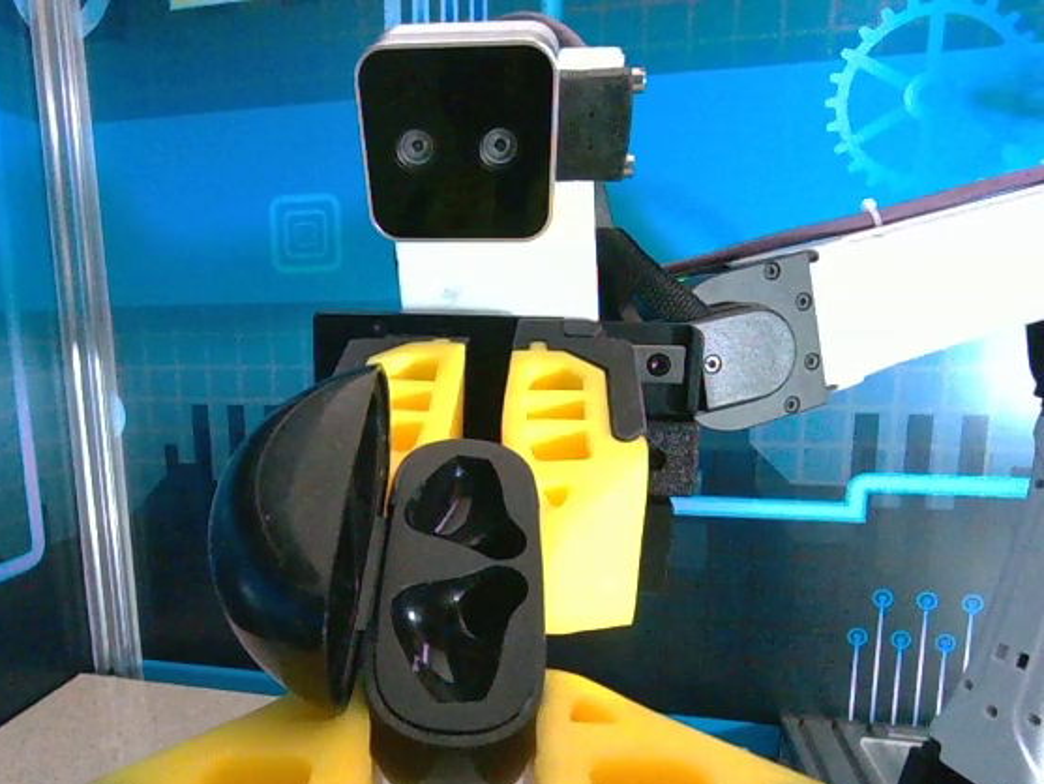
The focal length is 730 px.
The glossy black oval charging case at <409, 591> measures 1.6 inches across.
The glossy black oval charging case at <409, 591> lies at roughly 3.4 inches from the camera.
